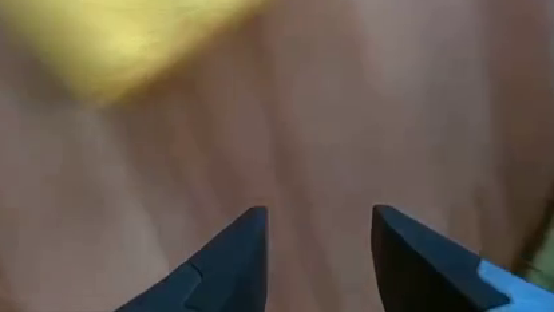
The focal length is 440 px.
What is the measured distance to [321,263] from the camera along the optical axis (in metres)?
0.16

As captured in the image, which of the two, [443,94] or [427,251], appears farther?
[443,94]

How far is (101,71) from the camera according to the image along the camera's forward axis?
0.420 ft

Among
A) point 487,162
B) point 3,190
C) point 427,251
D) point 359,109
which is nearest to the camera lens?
point 427,251

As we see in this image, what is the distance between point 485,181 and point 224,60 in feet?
0.38

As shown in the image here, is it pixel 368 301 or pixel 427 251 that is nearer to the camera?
pixel 427 251

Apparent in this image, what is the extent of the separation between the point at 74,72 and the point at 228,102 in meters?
0.05

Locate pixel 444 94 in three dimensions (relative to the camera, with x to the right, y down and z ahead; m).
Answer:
(0.063, -0.023, 0.162)

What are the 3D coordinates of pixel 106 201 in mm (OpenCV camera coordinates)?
(-53, 14, 136)

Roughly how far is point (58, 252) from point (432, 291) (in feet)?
0.37

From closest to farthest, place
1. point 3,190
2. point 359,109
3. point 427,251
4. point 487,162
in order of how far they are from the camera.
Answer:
point 427,251 < point 3,190 < point 359,109 < point 487,162

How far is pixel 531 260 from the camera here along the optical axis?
0.625 feet

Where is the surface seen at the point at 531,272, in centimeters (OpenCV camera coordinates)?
(11.2, 5.1, 19.0)

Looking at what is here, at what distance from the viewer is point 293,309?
0.16m

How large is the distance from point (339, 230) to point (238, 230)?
0.08 metres

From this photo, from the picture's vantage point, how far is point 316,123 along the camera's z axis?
0.15 meters

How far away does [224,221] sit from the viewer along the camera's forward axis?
0.15m

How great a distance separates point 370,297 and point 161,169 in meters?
0.10

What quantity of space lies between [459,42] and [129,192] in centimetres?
12.8

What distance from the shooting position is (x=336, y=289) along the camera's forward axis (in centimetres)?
16.5

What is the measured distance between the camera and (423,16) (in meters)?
0.15

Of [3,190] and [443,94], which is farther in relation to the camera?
[443,94]

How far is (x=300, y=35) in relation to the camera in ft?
0.47
